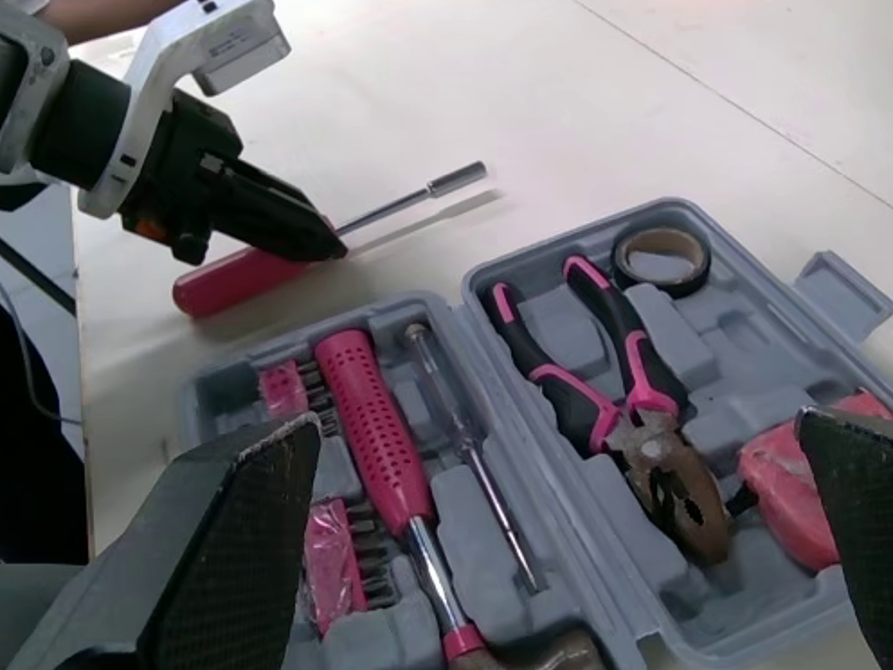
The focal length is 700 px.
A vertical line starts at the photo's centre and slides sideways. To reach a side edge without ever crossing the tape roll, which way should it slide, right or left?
Left

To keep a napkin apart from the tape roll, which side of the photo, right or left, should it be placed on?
Left

